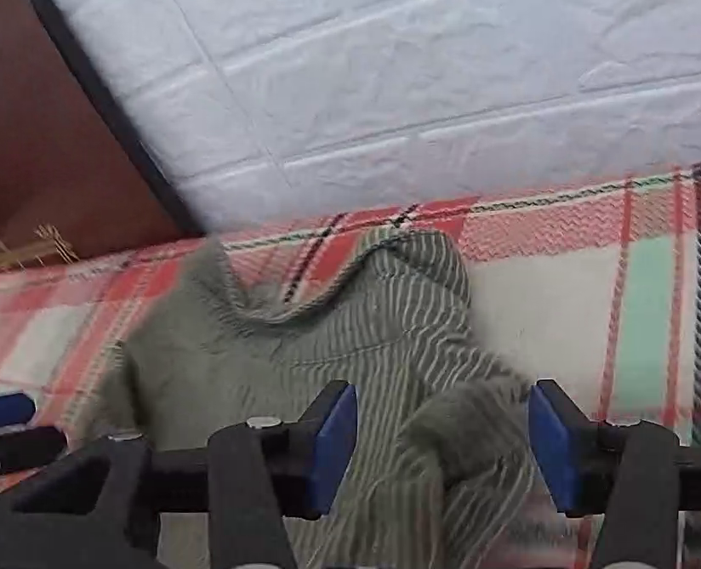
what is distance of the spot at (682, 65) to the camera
around 10.0 in
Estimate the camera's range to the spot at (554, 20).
around 10.4 in
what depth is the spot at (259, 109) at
around 14.8 in
